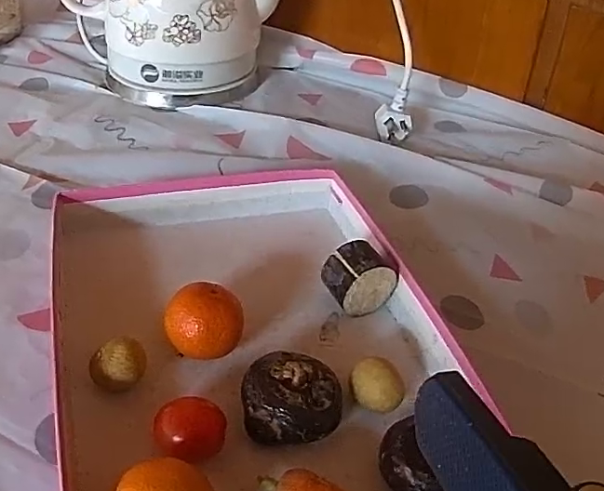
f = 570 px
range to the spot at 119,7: 44.6 centimetres
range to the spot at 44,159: 39.8 centimetres
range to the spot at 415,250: 37.6 centimetres
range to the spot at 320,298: 32.5 centimetres
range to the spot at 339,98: 53.9 centimetres
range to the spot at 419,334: 30.0 centimetres
